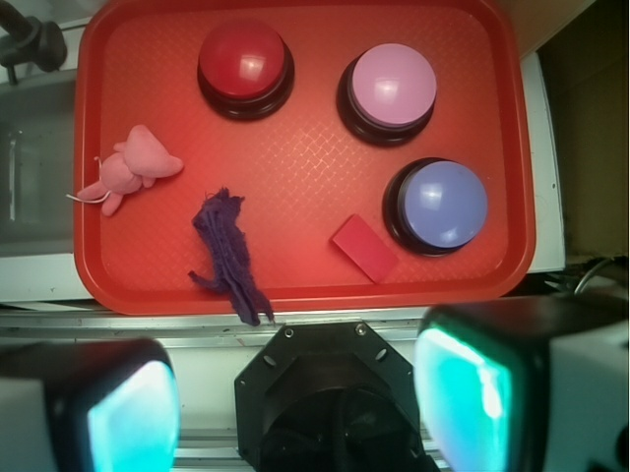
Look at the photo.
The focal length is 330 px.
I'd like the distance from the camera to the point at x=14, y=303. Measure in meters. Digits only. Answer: 0.289
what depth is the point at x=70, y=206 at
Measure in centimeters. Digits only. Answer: 28.8
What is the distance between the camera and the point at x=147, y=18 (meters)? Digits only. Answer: 0.294
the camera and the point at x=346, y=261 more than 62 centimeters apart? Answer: no
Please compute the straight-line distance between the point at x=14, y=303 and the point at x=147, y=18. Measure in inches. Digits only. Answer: 11.9
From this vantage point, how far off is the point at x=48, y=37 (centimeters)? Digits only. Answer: 27.3
